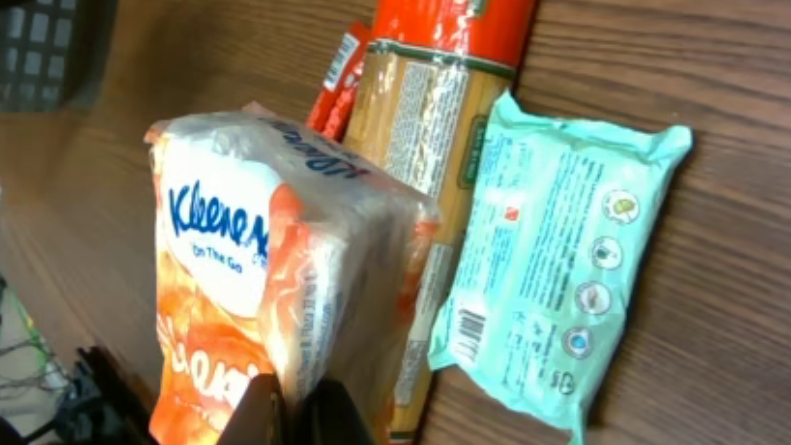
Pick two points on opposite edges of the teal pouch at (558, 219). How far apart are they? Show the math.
True size ≈ 12.4 cm
Edges: (495, 397), (593, 122)
Size in the image = √((593 − 495)² + (397 − 122)²) = 292 px
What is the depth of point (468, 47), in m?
0.274
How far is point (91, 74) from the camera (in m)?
0.641
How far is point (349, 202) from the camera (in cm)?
9.5
